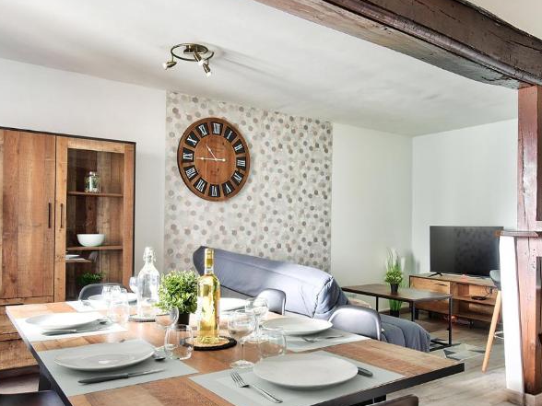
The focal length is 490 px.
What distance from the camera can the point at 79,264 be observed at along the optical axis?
3.84 metres

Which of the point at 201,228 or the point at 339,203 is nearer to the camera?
the point at 201,228

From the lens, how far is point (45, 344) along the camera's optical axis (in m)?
1.62

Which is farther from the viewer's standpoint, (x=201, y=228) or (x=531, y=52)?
(x=201, y=228)

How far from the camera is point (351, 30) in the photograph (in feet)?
8.04

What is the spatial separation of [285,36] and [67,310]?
86.6 inches

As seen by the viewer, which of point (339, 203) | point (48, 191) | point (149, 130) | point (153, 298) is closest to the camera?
point (153, 298)

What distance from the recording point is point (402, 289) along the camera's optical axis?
525 centimetres

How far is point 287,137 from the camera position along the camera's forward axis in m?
5.54

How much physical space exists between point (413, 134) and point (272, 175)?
90.3 inches

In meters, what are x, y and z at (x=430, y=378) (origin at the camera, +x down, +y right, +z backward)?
(0.49, 0.44, -1.31)

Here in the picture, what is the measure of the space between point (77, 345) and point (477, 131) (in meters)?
5.46

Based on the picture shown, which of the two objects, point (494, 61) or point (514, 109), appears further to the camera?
point (514, 109)

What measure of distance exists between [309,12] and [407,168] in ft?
15.6

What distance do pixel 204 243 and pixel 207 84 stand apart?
1.50 m

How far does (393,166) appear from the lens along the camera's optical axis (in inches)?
256

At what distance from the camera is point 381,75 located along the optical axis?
4.16 m

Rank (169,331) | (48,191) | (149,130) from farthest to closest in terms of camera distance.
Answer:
(149,130)
(48,191)
(169,331)

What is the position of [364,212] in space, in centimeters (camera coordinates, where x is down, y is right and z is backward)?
(13, 119, -620)

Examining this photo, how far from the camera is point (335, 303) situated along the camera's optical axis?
278cm

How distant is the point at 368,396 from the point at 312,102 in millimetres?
4125

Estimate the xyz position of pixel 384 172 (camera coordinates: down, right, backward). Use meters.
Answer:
(-0.38, 1.49, -6.43)

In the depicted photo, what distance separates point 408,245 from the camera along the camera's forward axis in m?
6.59
